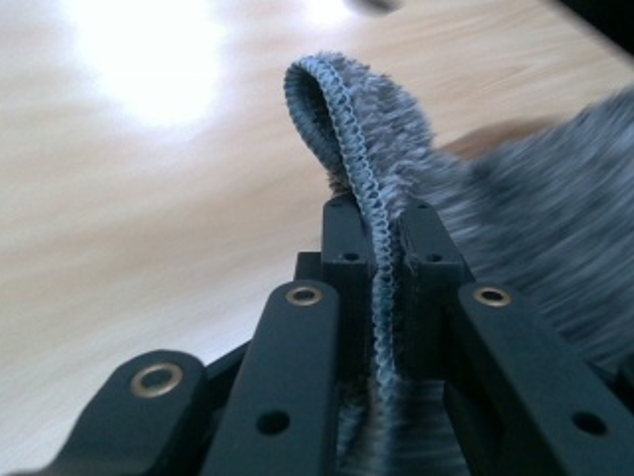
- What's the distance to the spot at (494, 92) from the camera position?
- 36.3 cm
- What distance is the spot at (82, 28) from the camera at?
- 30.8 cm
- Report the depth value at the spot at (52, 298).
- 19.6 cm
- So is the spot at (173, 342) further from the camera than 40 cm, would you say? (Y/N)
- N
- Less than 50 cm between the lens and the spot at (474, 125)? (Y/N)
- Y
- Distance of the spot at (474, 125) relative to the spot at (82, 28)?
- 29.3 cm
